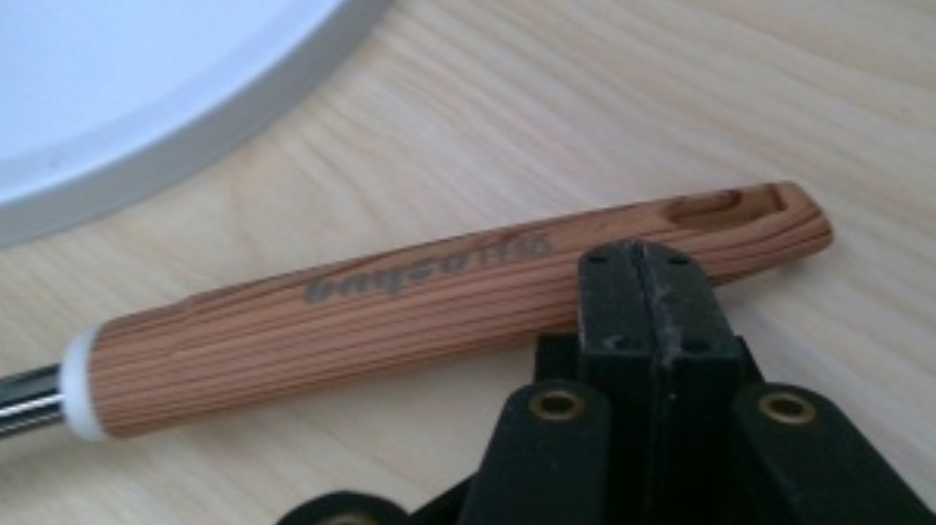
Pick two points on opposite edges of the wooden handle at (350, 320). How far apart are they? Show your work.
Actual span ~ 12.9 cm
Endpoints: (70, 387), (824, 208)
Span in pixels = sqrt((824 - 70)**2 + (387 - 208)**2) = 775 px
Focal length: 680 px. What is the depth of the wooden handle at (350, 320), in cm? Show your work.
Depth = focal length * actual span / span in pixels = 680 * 12.9 / 775 = 11.3 cm
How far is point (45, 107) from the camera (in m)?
0.134
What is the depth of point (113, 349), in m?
0.107
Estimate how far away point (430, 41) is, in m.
0.153
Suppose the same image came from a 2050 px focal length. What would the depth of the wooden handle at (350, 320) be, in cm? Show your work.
Depth = focal length * actual span / span in pixels = 2050 * 12.9 / 775 = 34.1 cm
